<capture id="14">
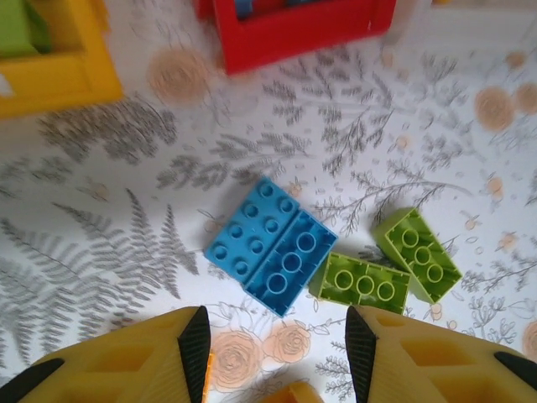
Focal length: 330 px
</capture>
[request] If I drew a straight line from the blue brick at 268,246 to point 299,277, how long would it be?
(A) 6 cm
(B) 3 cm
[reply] B
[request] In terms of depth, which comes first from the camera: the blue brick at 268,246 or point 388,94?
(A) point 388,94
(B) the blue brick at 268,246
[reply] B
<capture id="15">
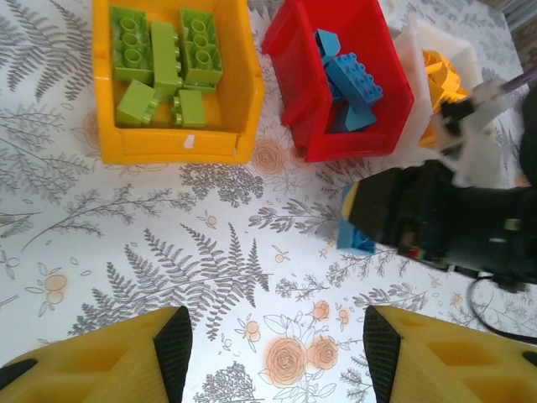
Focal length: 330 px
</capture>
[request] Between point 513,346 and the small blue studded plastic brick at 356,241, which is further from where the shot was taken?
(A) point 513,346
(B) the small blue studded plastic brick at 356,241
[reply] B
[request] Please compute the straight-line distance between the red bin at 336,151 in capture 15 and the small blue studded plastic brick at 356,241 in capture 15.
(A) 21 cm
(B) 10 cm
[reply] B
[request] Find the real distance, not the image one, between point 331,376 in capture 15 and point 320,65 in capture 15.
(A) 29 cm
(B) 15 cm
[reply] A
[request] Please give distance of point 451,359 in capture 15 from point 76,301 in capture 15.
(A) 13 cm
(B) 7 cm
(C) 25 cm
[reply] C
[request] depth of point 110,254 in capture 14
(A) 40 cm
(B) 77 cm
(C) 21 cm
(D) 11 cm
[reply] C
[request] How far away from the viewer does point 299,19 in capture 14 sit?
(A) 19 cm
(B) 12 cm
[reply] A
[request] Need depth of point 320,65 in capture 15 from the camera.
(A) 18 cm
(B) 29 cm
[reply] B
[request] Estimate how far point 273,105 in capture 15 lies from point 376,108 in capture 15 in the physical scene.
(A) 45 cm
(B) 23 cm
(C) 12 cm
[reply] C
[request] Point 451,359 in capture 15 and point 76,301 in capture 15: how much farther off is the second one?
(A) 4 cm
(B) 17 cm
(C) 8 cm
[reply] B
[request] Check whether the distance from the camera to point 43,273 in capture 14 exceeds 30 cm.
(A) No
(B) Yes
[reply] A
